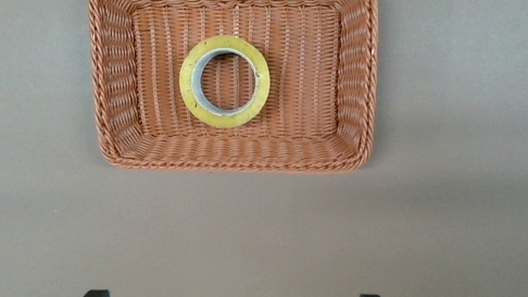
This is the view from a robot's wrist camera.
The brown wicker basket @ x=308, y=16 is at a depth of fifty-five centimetres.
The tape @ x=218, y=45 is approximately eleven centimetres in width.
